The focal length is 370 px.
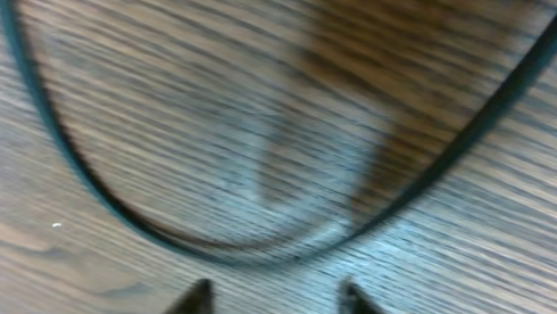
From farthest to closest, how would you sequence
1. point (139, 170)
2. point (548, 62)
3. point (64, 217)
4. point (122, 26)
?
point (64, 217) → point (139, 170) → point (122, 26) → point (548, 62)

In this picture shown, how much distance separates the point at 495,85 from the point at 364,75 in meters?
0.027

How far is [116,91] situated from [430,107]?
0.082 m

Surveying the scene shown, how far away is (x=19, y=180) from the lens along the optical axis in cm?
13.4

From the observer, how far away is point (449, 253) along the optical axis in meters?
0.100

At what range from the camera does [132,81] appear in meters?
0.100

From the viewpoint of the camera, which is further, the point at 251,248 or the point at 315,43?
the point at 251,248

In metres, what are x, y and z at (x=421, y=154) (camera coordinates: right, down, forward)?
(0.034, -0.001, 0.088)

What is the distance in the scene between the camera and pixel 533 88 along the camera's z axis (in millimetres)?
75

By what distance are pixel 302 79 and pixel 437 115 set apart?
0.103 ft

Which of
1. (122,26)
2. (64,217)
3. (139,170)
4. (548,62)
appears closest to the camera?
(548,62)

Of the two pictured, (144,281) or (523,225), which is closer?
(523,225)

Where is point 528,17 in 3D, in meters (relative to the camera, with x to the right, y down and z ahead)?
(0.047, -0.026, 0.069)

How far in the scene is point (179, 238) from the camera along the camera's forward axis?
0.126 m

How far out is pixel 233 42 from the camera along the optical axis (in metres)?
0.087

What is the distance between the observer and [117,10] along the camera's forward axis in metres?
0.091

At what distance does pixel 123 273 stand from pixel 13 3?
0.325ft

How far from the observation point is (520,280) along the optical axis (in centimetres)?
9.8

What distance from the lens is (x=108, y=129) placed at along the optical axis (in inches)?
4.35

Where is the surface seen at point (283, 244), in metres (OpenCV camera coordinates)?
(0.002, 0.027, 0.114)

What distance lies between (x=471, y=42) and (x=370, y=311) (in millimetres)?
58

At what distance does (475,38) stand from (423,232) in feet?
0.166

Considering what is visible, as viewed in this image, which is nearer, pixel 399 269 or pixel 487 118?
pixel 487 118
